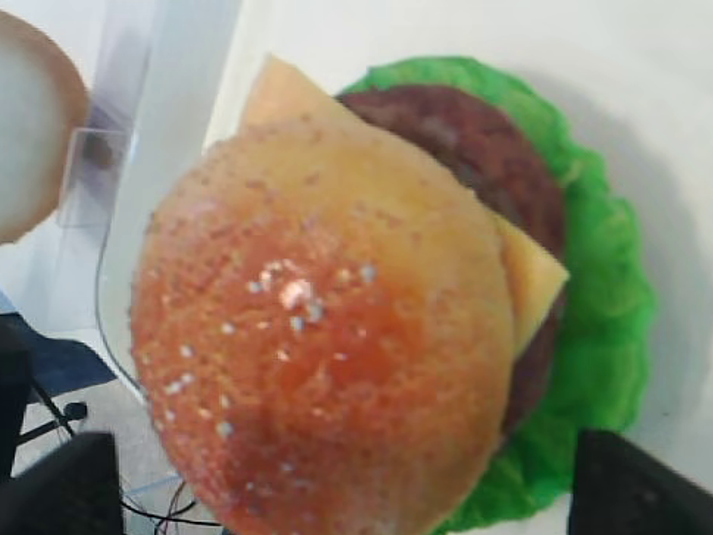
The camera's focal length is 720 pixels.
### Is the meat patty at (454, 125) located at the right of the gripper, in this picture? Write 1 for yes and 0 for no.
1

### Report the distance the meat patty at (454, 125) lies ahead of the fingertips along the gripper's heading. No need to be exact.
about 4 centimetres

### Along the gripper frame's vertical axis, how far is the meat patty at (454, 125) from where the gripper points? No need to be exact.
up 5 centimetres

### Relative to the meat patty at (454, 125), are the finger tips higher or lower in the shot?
lower

